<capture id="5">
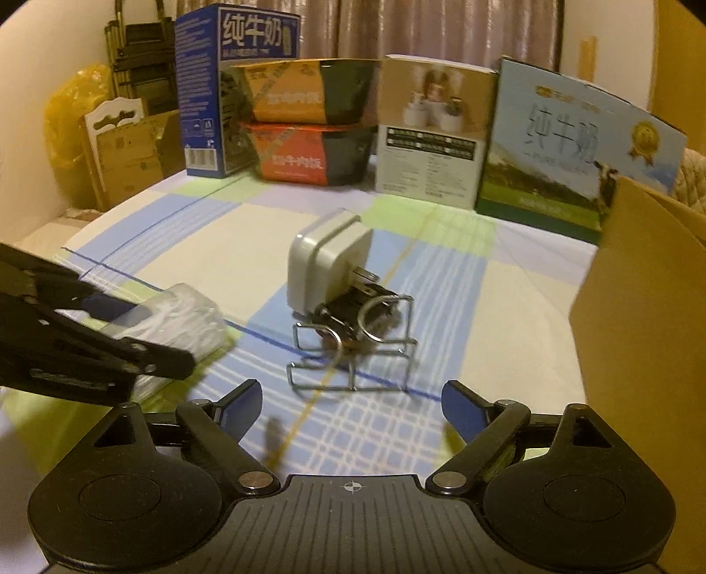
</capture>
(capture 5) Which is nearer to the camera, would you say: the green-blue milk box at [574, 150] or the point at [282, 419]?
the point at [282, 419]

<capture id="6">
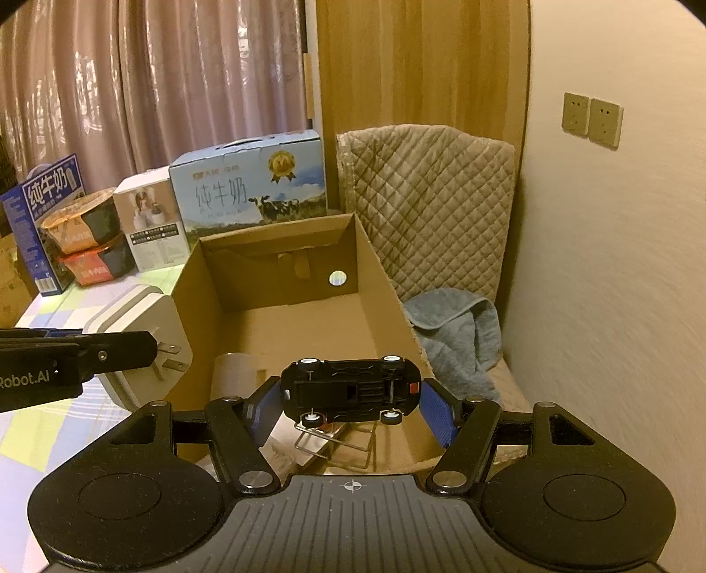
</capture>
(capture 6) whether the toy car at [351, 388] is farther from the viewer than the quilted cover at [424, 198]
no

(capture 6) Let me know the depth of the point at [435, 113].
633 millimeters

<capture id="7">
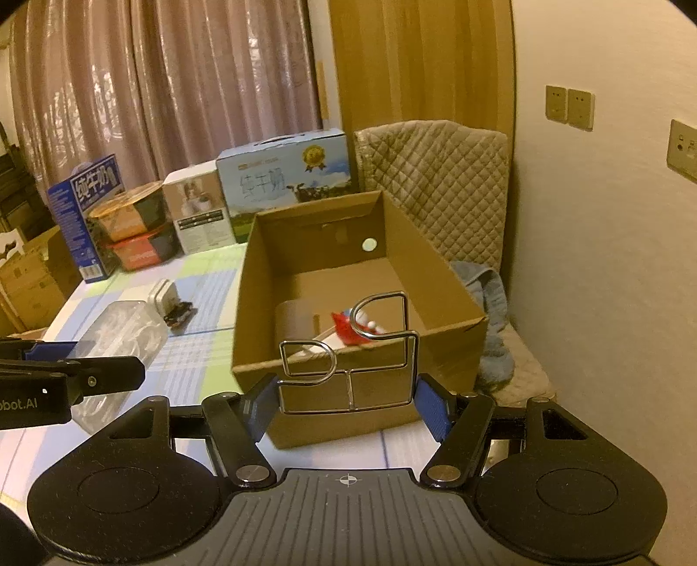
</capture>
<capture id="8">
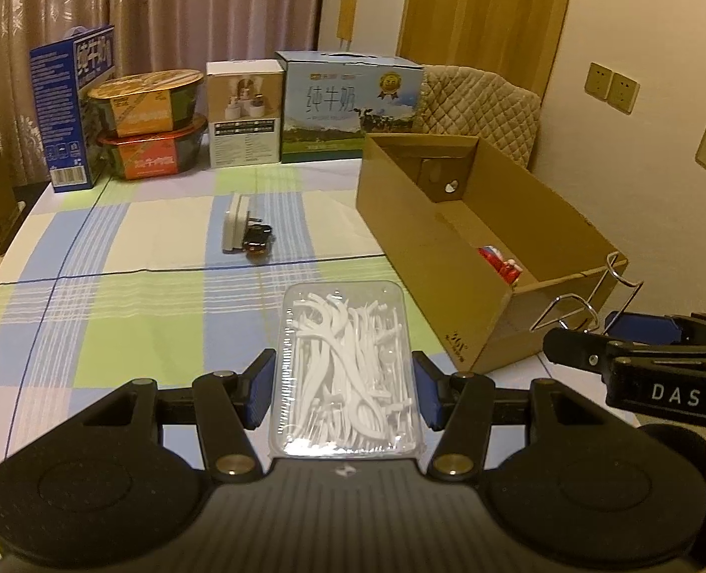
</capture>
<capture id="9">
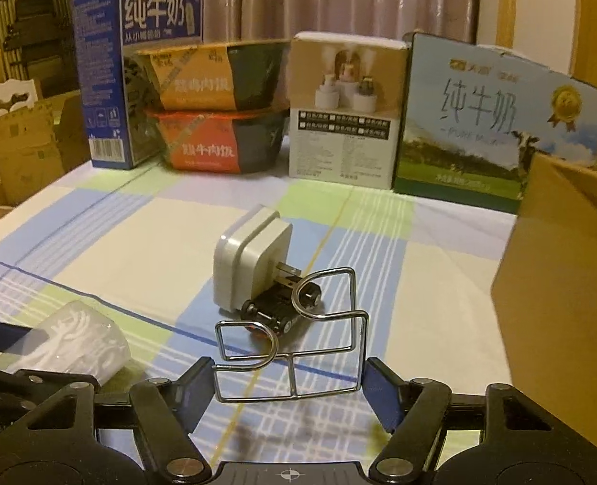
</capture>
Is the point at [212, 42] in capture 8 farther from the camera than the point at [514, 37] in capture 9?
yes

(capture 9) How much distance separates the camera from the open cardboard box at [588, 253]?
136 millimeters

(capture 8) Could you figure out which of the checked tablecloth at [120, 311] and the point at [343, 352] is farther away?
the checked tablecloth at [120, 311]

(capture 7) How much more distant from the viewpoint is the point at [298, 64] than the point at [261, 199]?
584 millimeters

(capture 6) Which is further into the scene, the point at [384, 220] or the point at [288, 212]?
the point at [384, 220]

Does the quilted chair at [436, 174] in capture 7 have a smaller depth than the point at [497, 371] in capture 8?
no

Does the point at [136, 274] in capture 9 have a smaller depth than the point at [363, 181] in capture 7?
yes

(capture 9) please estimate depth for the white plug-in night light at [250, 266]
219 millimeters

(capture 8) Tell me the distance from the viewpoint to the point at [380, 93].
639 millimeters

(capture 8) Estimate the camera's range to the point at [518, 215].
529 millimeters

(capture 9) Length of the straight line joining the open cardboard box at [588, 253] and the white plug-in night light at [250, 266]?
193 millimeters

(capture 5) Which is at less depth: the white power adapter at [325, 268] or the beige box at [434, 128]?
the white power adapter

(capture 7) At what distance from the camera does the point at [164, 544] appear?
34 millimeters

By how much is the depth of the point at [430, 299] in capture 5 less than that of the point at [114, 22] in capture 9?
111 millimeters

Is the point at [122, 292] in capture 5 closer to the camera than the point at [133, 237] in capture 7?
yes

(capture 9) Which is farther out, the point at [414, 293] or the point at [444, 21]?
the point at [444, 21]

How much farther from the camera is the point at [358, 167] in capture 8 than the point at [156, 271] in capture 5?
426 millimeters

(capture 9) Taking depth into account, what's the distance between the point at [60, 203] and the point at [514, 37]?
989 millimeters

